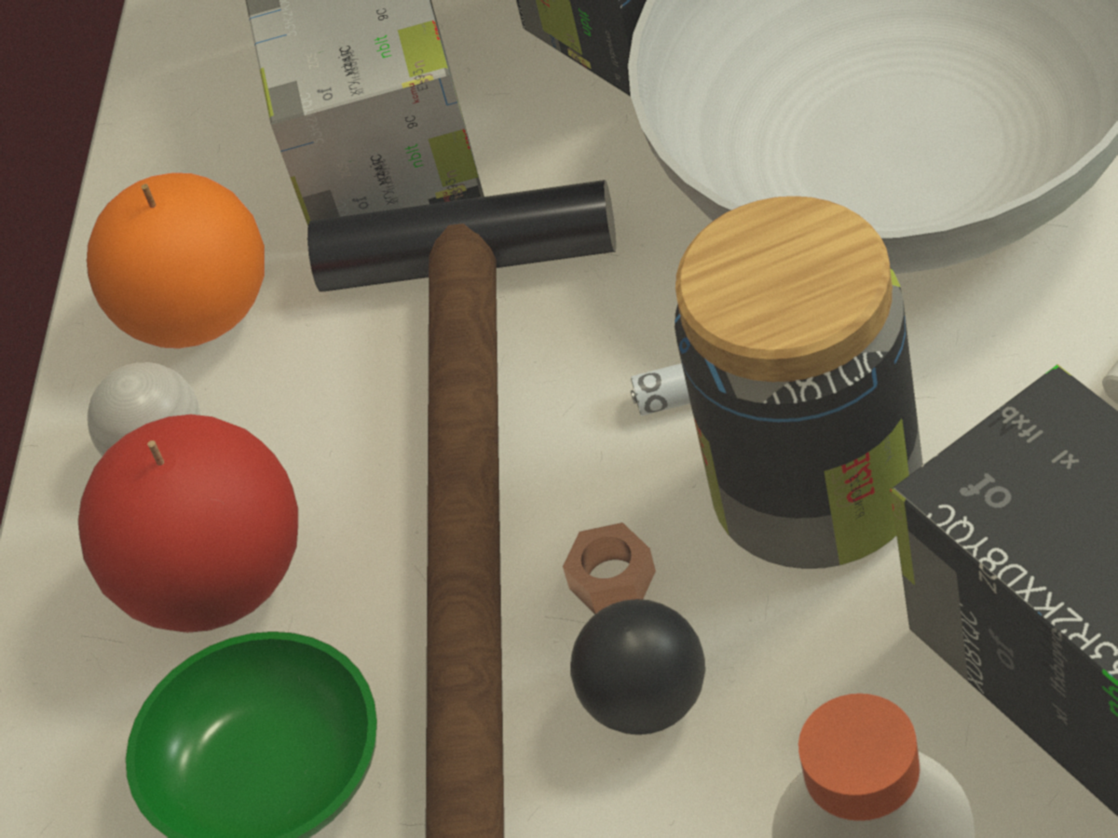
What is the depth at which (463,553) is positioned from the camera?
91.4cm

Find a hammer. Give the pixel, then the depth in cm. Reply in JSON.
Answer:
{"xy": [463, 449], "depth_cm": 94.1}

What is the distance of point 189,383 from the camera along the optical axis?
1016 mm

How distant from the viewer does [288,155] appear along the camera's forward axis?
100.6cm

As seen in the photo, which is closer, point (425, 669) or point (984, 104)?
point (425, 669)

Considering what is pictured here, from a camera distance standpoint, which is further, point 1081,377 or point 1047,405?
point 1081,377

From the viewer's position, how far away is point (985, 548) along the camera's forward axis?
81.6 centimetres

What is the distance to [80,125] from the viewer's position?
83.64 inches

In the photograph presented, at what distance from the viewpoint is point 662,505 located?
0.94 meters

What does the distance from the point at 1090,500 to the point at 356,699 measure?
0.803 ft

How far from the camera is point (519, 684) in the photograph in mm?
909

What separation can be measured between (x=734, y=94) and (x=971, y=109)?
8.8 cm

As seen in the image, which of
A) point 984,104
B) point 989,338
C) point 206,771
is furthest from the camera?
point 984,104

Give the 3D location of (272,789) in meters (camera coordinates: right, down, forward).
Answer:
(-0.092, 0.119, 0.896)

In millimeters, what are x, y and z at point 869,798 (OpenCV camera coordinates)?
(78, 95, 697)

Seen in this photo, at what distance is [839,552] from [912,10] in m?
0.25

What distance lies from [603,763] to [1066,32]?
333 millimetres

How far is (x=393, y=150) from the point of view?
1015 millimetres
